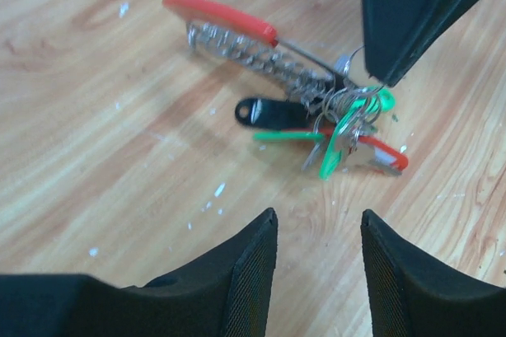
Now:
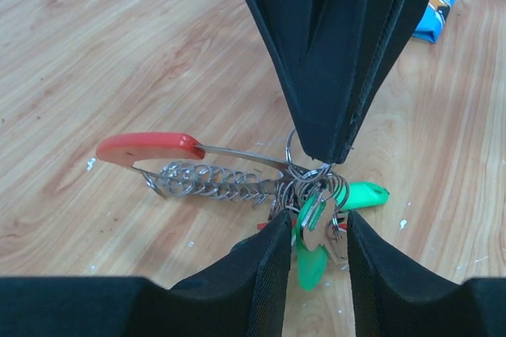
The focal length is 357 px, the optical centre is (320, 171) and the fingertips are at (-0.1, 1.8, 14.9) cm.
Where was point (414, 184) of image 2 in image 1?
[421, 120]
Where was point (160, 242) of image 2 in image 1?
[184, 102]
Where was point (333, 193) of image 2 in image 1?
[367, 107]
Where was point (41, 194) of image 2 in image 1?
[70, 24]
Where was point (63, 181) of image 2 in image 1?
[93, 18]
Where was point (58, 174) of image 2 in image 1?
[89, 9]
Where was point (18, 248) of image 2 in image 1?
[44, 68]
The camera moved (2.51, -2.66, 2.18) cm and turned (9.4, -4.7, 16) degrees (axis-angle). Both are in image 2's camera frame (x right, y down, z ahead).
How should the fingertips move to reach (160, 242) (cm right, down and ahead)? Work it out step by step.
Same point in image 1: (184, 102)
Lens distortion: small
Corrected for the turn = (184, 102) rotated by (-9.4, 4.7, -16) degrees = (212, 196)
Shift in x = 212 − 160 = 52 px
Pixels from centre = 212 − 320 = -108 px
Depth = (focal length × move right − pixels from centre × move ahead) / shift = (357 × 2.51 − (-108) × 2.18) / 52 = (896.07 − (-235.44)) / 52 = 1131.51 / 52 = 21.8 cm
Right of the camera = (x − centre x) × depth / focal length = (160 − 320) × 21.8 / 357 = -9.8 cm
Down from the camera = (y − centre y) × depth / focal length = (242 − 171) × 21.8 / 357 = 4.3 cm
From the fingertips = (right, down, depth) − fingertips = (-9.8, 4.3, 21.8) − (-0.1, 1.8, 14.9) = (-9.7, 2.5, 6.9) cm
Between the fingers? no
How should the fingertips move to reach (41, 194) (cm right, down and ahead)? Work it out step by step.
Same point in image 1: (70, 24)
Lens distortion: small
Corrected for the turn = (70, 24) rotated by (-9.4, 4.7, -16) degrees = (99, 157)
Shift in x = 99 − 41 = 58 px
Pixels from centre = 99 − 320 = -221 px
Depth = (focal length × move right − pixels from centre × move ahead) / shift = (357 × 2.51 − (-221) × 2.18) / 58 = (896.07 − (-481.78)) / 58 = 1377.85 / 58 = 23.8 cm
Right of the camera ≈ -18.9 cm
Down from the camera ≈ 1.6 cm
From the fingertips = (right, down, depth) − fingertips = (-18.9, 1.6, 23.8) − (-0.1, 1.8, 14.9) = (-18.8, -0.2, 8.9) cm
Between the fingers? no
